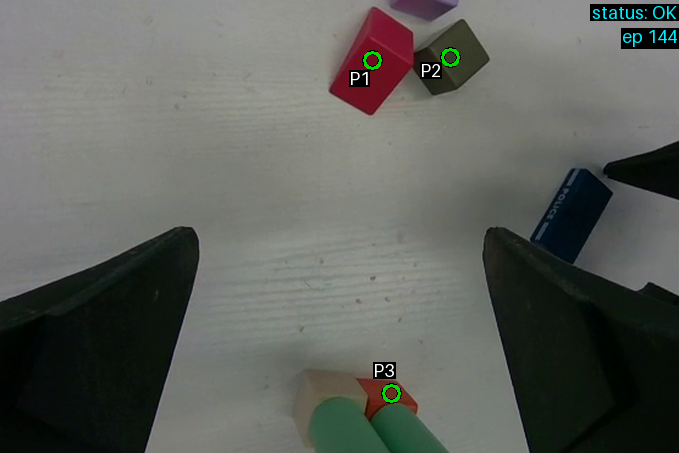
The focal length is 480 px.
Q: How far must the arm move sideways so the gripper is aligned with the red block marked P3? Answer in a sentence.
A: The side-to-side move that centers the gripper on the red block marked P3 is 1.0 inches right.
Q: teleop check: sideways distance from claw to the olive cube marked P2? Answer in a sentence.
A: With respect to the gripper tips, the lateral displacement of the olive cube marked P2 is 2.3 inches right.
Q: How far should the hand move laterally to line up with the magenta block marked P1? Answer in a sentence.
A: Measured sideways from the fingers, the position of the magenta block marked P1 is 0.6 inches right.
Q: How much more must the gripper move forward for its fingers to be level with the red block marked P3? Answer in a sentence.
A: Moving straight along its axis, the tool tip reaches the level of the red block marked P3 after 0.3 inches.
